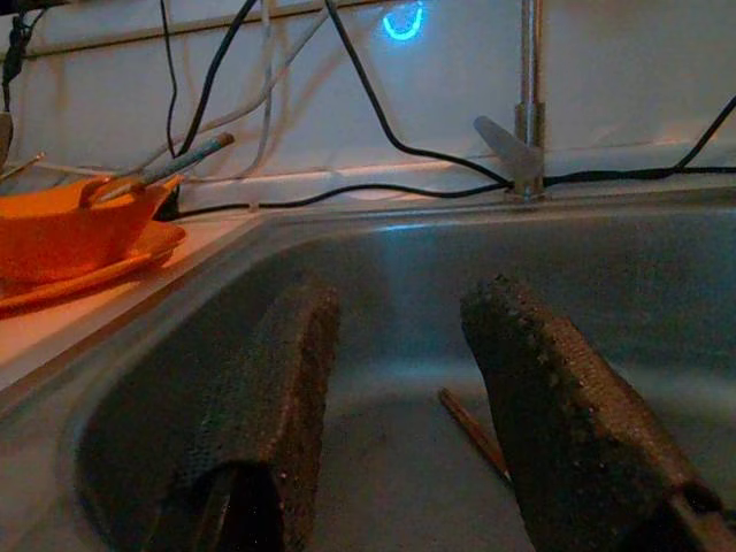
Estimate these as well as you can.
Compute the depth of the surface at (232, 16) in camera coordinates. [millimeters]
457
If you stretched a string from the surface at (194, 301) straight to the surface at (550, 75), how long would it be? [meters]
0.387
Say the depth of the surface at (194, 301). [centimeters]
30.0
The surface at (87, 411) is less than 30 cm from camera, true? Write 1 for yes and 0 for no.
1
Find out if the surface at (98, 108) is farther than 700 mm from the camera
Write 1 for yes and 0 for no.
0
